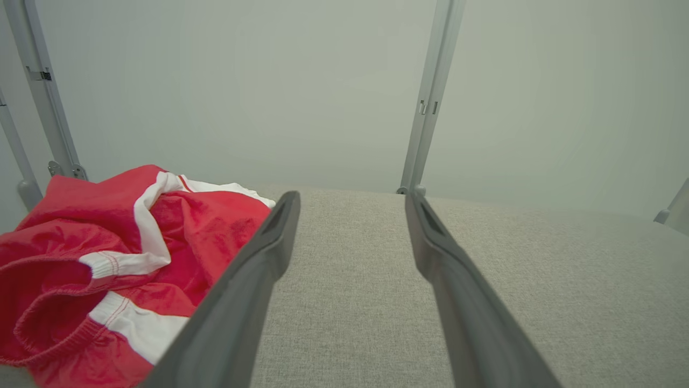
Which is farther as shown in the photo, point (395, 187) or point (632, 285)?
point (395, 187)

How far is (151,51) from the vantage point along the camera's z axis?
64.5 centimetres

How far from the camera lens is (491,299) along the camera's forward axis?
63 mm

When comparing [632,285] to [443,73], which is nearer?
[632,285]

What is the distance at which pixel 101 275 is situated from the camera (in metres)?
0.18

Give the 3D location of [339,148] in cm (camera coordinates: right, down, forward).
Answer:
(-1.6, -11.1, 77.4)

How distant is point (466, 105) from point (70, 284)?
836mm

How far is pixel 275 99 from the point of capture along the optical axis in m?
0.71

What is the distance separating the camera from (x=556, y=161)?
0.82 m

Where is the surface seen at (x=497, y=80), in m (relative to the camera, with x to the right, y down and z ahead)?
(0.417, -0.292, 0.715)

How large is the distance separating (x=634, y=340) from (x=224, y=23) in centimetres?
88.8

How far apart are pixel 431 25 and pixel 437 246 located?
73.2 cm

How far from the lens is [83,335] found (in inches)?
6.91

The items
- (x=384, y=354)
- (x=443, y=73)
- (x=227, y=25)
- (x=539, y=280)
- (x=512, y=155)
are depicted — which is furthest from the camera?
(x=512, y=155)

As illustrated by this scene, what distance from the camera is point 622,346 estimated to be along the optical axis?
0.24m

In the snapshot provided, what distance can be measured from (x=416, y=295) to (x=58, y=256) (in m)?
0.30

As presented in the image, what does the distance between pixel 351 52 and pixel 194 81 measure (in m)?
0.41

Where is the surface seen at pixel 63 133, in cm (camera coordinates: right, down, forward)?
(-80.5, -15.1, 71.4)

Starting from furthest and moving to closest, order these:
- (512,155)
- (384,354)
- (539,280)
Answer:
(512,155) → (539,280) → (384,354)

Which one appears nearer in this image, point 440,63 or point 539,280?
point 539,280

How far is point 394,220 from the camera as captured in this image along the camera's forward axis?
39.9 centimetres

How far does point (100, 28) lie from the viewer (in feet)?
2.02

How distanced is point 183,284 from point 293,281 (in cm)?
10.1
